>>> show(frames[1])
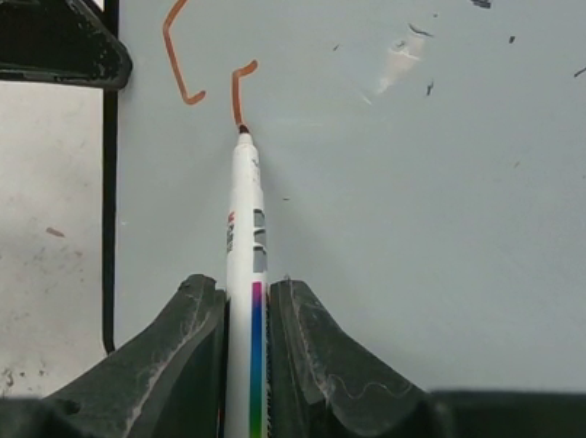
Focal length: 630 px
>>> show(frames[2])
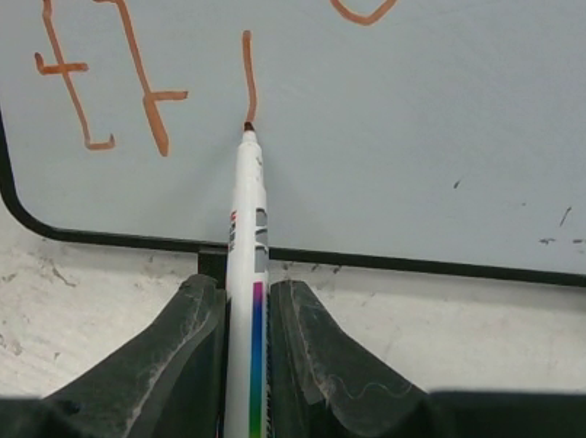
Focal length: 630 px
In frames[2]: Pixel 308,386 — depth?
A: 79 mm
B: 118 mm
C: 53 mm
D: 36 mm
A
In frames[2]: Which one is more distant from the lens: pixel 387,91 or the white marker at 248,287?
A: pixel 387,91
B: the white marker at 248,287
A
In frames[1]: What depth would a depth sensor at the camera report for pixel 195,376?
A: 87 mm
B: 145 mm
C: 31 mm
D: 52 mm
A
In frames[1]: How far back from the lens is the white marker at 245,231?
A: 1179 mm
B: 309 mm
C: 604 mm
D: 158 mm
D
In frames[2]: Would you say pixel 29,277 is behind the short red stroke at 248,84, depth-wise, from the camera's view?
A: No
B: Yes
B
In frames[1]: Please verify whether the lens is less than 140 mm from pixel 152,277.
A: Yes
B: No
B
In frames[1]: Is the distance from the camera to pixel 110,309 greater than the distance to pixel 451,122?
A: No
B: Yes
B
